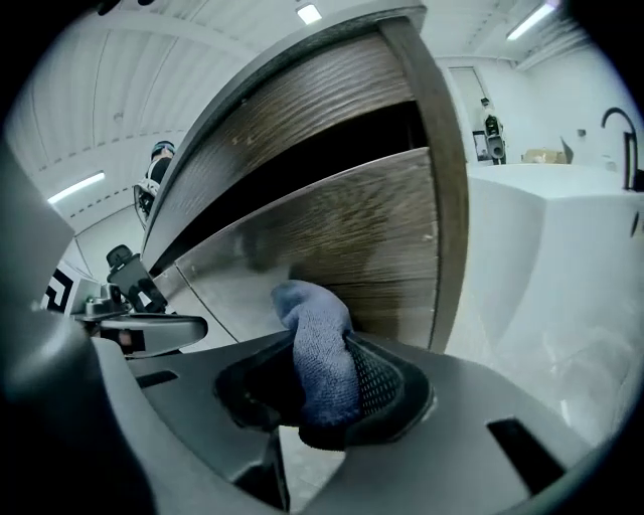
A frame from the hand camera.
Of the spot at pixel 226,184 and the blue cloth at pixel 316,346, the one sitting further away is the spot at pixel 226,184.
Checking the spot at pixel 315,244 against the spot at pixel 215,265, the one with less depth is the spot at pixel 315,244.
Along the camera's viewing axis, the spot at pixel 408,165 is 2.6 inches out.
